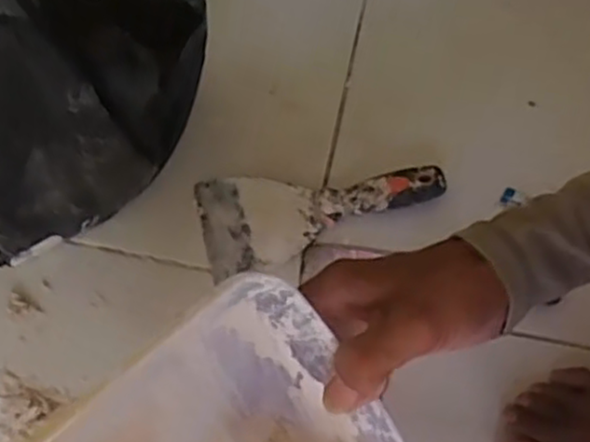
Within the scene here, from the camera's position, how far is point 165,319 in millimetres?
556

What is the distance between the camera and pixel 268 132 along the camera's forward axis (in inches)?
25.15

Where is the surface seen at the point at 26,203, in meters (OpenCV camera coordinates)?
(-0.195, -0.013, 0.534)

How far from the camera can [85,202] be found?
0.553m

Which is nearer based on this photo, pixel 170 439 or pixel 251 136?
pixel 170 439

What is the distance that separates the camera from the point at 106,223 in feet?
1.936

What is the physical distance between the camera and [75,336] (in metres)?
0.552

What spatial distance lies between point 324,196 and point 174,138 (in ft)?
0.424

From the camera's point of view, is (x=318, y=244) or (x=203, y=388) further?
(x=318, y=244)

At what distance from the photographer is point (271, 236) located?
58.8cm

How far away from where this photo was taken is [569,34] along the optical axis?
2.380 feet

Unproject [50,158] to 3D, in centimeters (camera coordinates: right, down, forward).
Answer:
(-16.5, -4.3, 49.7)

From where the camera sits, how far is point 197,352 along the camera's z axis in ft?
1.269

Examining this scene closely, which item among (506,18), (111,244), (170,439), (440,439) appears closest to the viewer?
(170,439)

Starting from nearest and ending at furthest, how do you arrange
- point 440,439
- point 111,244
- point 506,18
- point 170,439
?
point 170,439 < point 440,439 < point 111,244 < point 506,18

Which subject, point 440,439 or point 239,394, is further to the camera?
point 440,439

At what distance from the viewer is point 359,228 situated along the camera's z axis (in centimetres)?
59.0

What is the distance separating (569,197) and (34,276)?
40.1cm

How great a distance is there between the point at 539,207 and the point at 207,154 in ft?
1.097

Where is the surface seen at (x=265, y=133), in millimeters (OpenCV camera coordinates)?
(-26, -77, 638)

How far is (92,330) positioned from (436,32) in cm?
42.3

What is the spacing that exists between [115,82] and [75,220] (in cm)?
17.0

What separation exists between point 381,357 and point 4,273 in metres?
0.364
